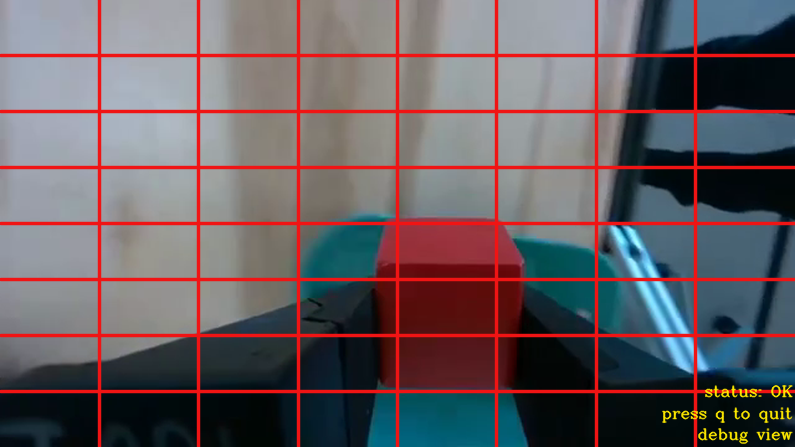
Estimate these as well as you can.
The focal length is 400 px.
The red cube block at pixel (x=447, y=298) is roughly 3 cm across.
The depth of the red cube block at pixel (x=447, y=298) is 8 cm.
